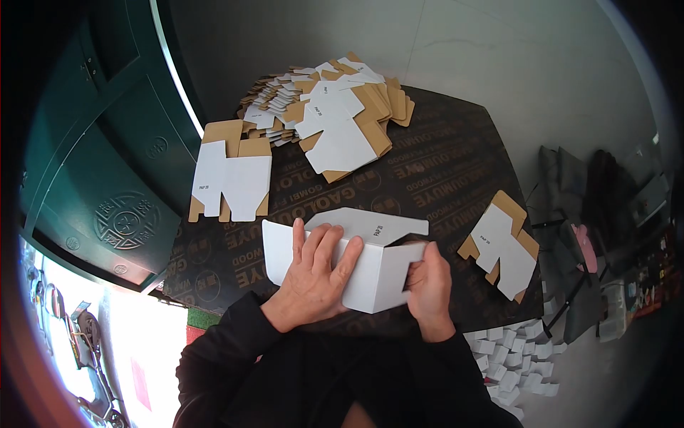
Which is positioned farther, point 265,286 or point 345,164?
point 345,164

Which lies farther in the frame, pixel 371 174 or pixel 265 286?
pixel 371 174

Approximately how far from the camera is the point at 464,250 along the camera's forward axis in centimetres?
42.5

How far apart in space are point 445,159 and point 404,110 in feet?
0.613

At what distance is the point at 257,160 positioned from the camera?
0.434 metres

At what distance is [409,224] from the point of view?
311 mm

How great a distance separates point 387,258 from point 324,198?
23.0cm

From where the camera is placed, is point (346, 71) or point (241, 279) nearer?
point (241, 279)

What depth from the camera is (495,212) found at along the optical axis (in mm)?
474

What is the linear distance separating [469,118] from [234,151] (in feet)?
2.453

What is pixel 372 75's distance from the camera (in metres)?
0.562

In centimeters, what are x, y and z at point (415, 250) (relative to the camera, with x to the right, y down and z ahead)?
(8.3, 4.5, 28.5)

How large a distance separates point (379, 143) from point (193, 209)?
45.7cm

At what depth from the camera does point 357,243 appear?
0.862 ft

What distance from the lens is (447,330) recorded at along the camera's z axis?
273mm

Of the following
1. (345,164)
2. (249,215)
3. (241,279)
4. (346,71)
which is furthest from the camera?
(346,71)

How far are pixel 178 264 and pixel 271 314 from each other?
273 mm

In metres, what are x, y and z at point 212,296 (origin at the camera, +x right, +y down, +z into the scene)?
(-0.270, 0.151, 0.334)

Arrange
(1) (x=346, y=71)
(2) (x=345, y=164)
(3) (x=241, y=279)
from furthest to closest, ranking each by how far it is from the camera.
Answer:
1. (1) (x=346, y=71)
2. (2) (x=345, y=164)
3. (3) (x=241, y=279)

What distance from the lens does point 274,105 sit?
0.477 metres

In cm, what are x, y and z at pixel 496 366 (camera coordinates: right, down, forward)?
(86.6, 91.6, 88.9)

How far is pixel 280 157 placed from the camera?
1.609ft

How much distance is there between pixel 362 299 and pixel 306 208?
0.743 feet
